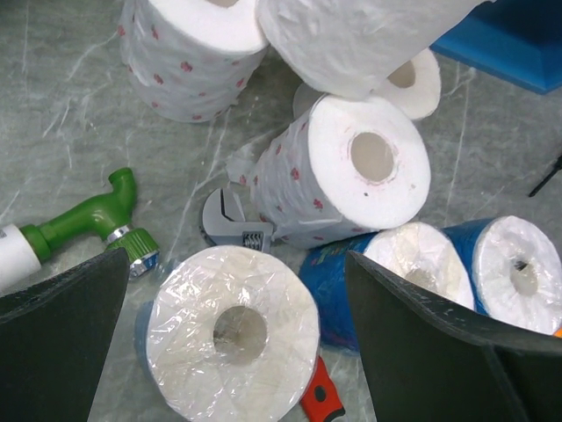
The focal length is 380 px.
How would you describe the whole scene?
Several white paper rolls, some in clear wrap with red prints and others in blue wrapping, are spread over a grey surface with pale veins. Among them are an adjustable wrench, a green fitting joined to a white cylinder, and a partly hidden red and black object. Two dark gripper fingers reach in from the lower left and lower right, and something blue sits in the top right corner.

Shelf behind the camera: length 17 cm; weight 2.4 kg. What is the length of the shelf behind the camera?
17 cm

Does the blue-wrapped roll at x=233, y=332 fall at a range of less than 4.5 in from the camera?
no

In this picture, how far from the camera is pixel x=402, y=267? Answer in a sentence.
The estimated depth of pixel x=402, y=267 from the camera is 11.5 in.

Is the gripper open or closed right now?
It is open.

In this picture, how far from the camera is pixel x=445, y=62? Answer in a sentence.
Judging by eye, pixel x=445, y=62 is 21.2 in from the camera.

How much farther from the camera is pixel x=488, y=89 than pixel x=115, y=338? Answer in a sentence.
Seen from the camera, pixel x=488, y=89 lies further off than pixel x=115, y=338 by about 10.9 in.

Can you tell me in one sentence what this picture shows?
It shows a view from above of several wrapped paper rolls and a few tools on a grey marbled surface, with dark gripper fingers at the lower edges.

